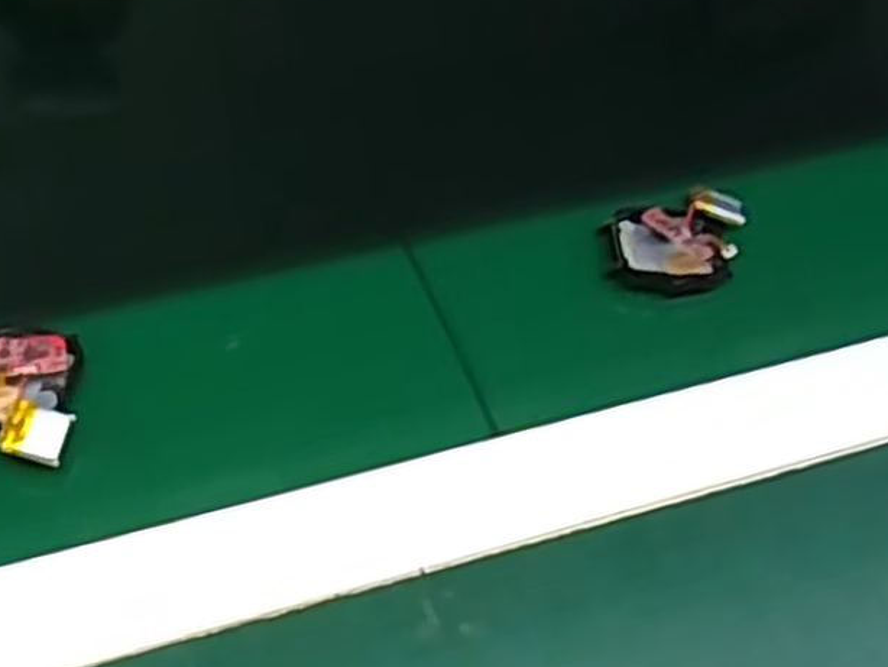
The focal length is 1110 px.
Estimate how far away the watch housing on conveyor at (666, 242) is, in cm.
44.6
